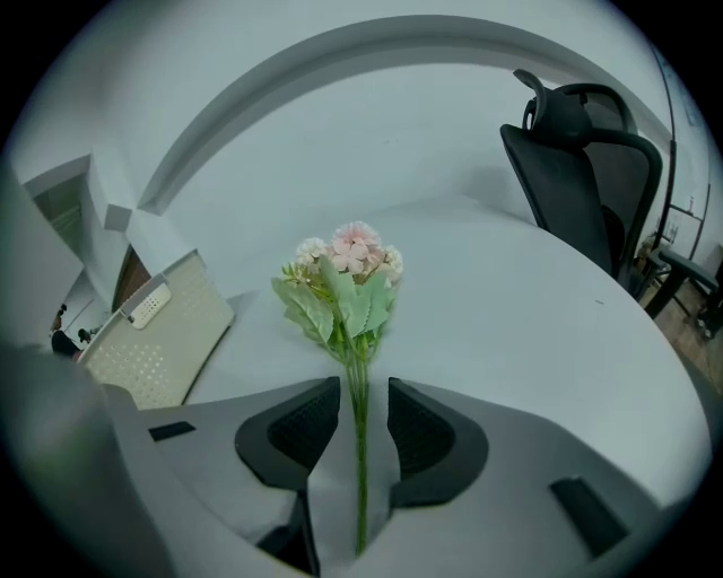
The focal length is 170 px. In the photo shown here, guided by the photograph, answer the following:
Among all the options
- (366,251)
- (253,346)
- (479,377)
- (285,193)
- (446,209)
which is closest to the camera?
(479,377)

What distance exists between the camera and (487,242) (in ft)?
0.78

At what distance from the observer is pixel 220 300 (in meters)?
0.23

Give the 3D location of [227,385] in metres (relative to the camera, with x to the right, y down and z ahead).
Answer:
(-0.152, 0.107, 0.150)

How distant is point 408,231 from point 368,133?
546 mm

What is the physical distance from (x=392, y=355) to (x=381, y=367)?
0.01 m

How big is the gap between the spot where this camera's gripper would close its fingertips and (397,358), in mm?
45

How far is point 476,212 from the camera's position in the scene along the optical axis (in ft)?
1.16

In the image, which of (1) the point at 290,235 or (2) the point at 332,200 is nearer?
(2) the point at 332,200

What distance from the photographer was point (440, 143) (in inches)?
21.14

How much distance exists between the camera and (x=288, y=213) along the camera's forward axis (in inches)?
30.38

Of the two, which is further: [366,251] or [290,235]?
[290,235]

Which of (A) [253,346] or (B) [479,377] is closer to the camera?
(B) [479,377]

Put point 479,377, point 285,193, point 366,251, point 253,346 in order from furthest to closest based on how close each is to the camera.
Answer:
point 285,193 > point 253,346 > point 366,251 > point 479,377

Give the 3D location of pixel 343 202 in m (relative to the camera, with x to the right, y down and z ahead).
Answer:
(-0.079, -0.408, 0.728)

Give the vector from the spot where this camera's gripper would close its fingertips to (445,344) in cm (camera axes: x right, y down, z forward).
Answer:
(7.7, -0.9, 2.4)

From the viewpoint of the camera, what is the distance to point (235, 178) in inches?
25.97

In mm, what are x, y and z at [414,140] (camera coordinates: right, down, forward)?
(215, -617, 545)

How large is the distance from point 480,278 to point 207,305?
38.0 centimetres

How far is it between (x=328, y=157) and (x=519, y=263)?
772 millimetres

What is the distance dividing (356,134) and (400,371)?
82.2 cm

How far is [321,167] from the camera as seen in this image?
638 mm

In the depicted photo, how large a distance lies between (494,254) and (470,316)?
0.438ft

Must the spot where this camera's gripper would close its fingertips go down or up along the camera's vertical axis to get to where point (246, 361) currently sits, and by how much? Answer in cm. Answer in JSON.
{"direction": "down", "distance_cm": 3.1}

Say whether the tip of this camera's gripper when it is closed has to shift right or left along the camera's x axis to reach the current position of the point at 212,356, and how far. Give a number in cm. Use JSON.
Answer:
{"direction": "left", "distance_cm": 21.5}

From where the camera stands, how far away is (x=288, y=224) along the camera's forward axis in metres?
0.80

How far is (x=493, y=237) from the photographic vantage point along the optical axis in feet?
0.80
